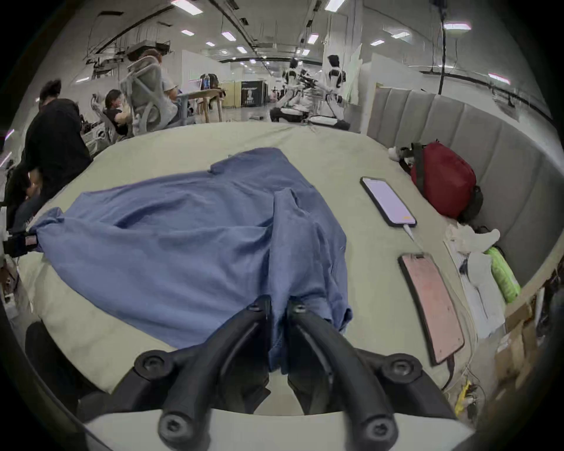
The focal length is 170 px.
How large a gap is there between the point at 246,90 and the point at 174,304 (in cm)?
707.7

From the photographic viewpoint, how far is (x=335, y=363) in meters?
0.047

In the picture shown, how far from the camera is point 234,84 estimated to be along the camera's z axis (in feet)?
15.281

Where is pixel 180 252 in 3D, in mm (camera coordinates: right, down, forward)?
(-115, 30, 165)

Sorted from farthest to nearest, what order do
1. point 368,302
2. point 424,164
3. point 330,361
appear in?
point 424,164
point 368,302
point 330,361

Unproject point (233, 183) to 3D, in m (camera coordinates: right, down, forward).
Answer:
(-0.084, -0.073, 0.273)

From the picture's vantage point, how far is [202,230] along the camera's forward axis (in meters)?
0.185

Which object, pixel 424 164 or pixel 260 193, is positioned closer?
pixel 260 193

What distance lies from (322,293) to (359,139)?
0.852 m

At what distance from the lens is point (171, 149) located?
1.521 feet

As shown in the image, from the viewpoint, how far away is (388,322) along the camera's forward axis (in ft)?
0.444

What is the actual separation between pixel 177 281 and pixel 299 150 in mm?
464

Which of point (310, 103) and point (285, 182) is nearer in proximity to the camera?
point (285, 182)

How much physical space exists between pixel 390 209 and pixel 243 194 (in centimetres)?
26.7

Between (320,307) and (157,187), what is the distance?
1.139ft

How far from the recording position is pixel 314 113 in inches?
120.87

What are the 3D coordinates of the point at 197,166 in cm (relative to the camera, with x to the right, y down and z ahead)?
(-20.5, -14.5, 35.6)

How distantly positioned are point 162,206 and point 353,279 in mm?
288

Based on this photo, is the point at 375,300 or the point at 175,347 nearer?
the point at 175,347

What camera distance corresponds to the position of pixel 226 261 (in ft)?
0.531

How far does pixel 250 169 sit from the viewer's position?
0.331 meters

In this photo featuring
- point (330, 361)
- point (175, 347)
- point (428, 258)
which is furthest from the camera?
point (428, 258)

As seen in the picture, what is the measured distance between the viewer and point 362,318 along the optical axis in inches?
5.56
